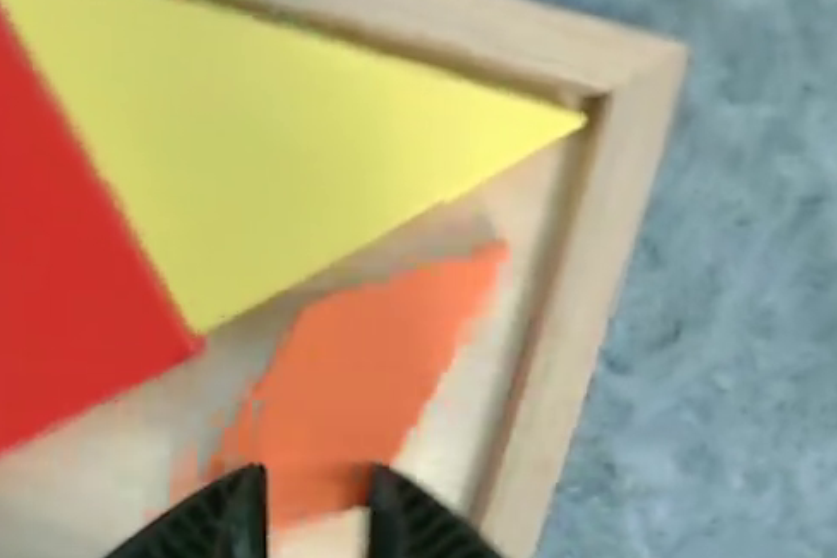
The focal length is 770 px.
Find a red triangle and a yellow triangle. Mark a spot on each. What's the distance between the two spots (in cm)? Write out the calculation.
Red triangle: at (30, 309), depth ≈ 12.1 cm
Yellow triangle: at (259, 148), depth ≈ 11.6 cm
Difference across the image ≈ 4.3 cm
Depth difference = 12.1 - 11.6 = 0.5 cm
Distance = sqrt(difference across the image^2 + depth difference^2) = sqrt(4.3^2 + 0.5^2) = 4.3 cm
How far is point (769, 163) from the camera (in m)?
0.124
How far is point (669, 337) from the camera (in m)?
0.128
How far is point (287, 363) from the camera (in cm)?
12.6
